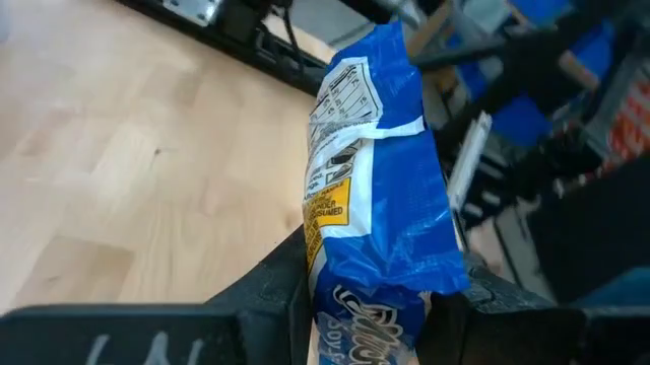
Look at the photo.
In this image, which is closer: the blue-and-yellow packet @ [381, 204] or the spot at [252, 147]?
the blue-and-yellow packet @ [381, 204]
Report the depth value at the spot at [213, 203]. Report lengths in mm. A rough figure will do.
280 mm
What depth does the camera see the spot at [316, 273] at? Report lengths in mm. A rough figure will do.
73 mm
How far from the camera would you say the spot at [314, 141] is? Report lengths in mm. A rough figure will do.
94 mm
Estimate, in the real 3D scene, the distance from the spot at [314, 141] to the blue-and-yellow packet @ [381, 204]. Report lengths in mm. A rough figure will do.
31 mm
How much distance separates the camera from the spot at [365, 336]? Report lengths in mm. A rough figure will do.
77 mm
